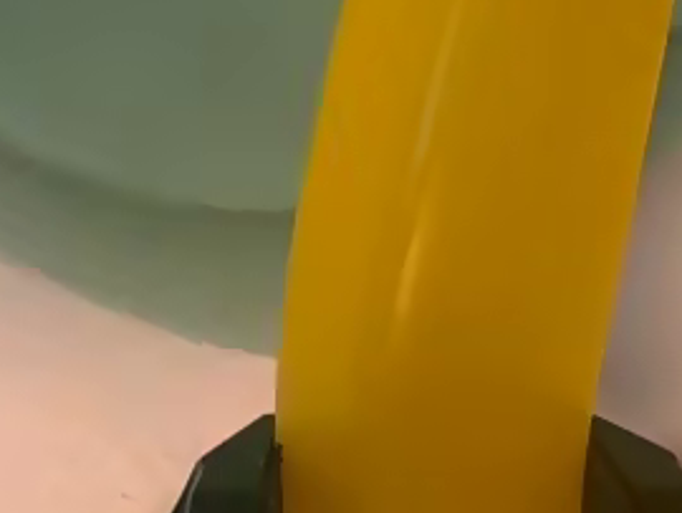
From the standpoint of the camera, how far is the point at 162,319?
6.97 inches

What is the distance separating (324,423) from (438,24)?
4.6 cm

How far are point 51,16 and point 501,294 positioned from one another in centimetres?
8.7

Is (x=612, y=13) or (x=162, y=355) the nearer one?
(x=612, y=13)

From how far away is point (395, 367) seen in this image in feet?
0.362

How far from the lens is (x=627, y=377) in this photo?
20.4 cm

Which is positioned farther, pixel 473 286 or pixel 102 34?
pixel 102 34

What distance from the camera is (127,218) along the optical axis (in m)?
0.170

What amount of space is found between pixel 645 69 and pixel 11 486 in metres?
0.132

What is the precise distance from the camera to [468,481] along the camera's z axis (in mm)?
113

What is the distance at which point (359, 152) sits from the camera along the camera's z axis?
11.1 cm

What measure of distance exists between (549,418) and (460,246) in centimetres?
2.4

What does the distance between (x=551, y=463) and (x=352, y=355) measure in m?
0.027

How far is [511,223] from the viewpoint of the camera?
10.8 centimetres

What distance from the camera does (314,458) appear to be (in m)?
0.117

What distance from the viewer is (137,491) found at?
0.186 m

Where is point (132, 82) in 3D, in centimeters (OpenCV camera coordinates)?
(-3.3, -2.7, 16.2)

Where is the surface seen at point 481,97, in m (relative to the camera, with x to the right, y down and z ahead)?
(0.014, -0.016, 0.105)

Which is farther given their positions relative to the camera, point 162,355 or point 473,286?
point 162,355

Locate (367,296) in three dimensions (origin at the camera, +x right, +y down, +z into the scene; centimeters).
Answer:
(0.3, 0.5, 11.1)

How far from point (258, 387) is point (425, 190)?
0.289 ft
